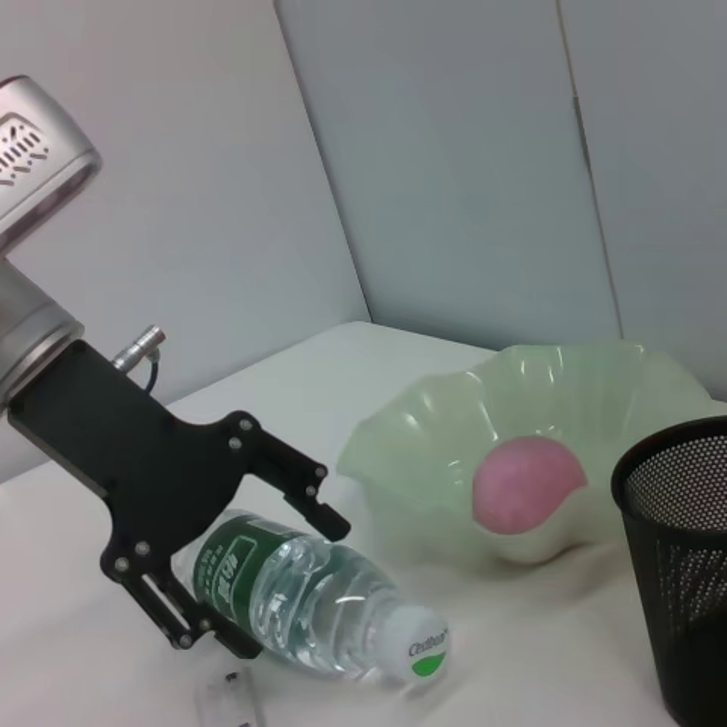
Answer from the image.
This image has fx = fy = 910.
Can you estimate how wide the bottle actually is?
Around 2.4 inches.
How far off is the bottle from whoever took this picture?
Around 17.4 inches.
